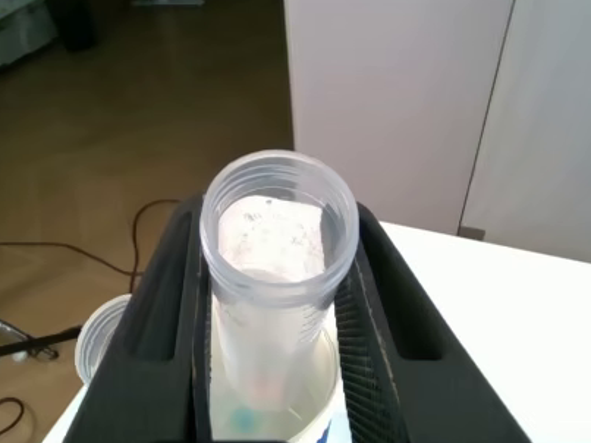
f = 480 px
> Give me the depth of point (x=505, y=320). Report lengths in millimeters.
264
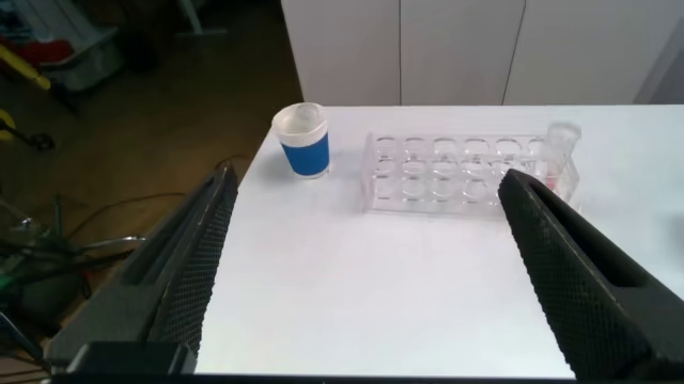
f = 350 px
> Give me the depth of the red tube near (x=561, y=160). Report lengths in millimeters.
365
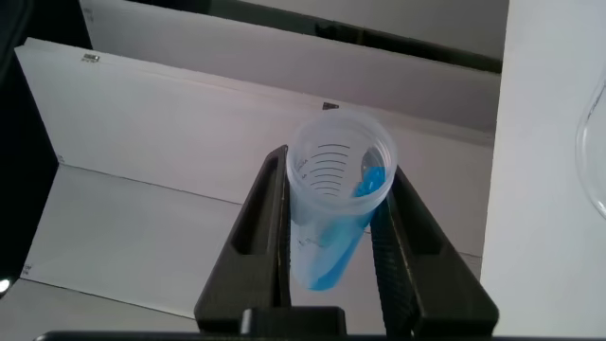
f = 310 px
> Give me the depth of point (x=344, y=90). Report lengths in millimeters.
1022
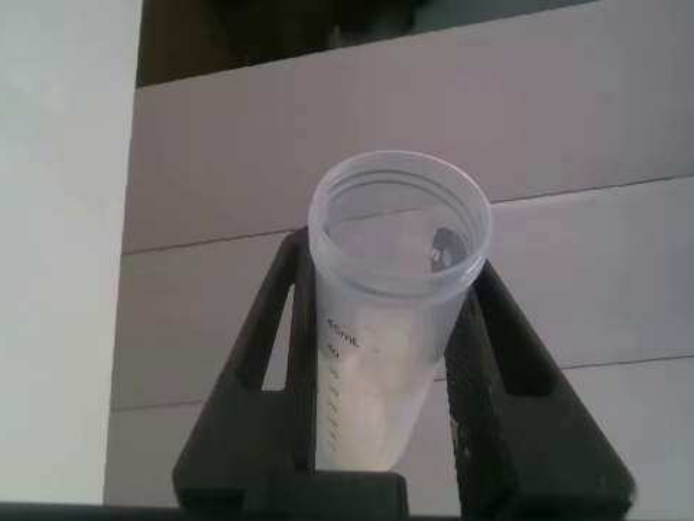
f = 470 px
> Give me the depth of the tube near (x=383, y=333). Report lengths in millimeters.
99
